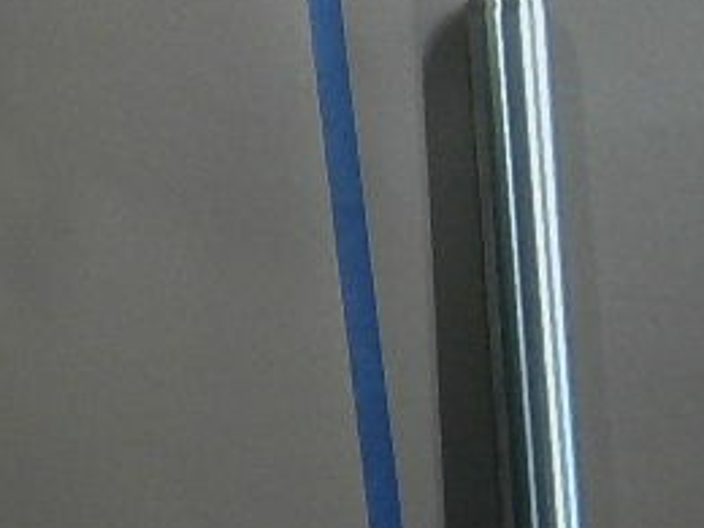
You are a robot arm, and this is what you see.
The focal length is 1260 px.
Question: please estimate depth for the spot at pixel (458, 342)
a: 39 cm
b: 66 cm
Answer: a: 39 cm

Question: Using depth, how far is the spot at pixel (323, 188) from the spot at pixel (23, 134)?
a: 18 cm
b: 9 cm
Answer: b: 9 cm

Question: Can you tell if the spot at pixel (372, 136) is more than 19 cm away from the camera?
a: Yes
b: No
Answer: a: Yes

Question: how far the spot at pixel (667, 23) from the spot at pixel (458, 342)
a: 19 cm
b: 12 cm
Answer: b: 12 cm

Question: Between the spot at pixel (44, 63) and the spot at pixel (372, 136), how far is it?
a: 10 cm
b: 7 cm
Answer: a: 10 cm

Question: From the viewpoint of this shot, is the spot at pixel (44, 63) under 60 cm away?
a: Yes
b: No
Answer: a: Yes

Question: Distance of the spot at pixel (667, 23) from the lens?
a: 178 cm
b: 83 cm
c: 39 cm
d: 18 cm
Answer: c: 39 cm

